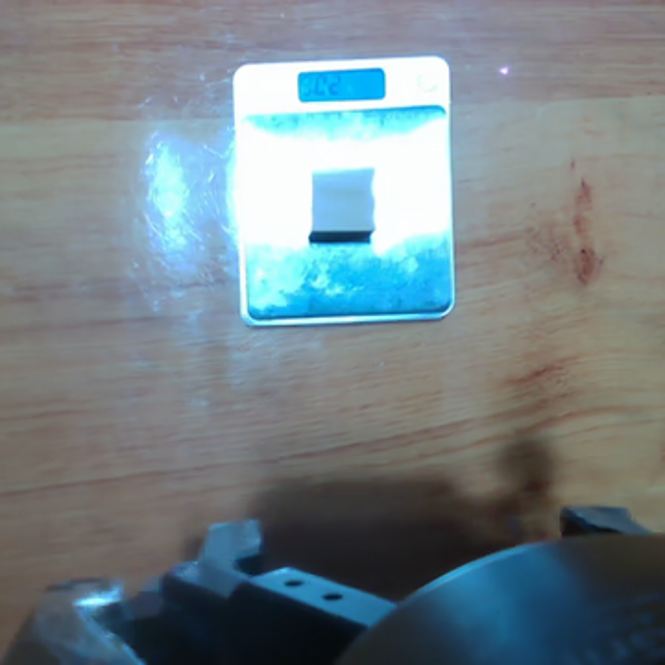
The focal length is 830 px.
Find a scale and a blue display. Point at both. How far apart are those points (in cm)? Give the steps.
Scale: pixel (342, 165), depth ≈ 41.0 cm
Blue display: pixel (357, 84), depth ≈ 41.1 cm
Offset in the image plane ≈ 4.1 cm
Depth offset = 41.1 - 41.0 = 0.1 cm
Straight-line distance = sqrt(offset in the image plane^2 + depth offset^2) = sqrt(4.1^2 + 0.1^2) = 4.1 cm
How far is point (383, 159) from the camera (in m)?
0.41
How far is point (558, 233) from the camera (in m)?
0.42
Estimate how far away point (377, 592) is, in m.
0.43
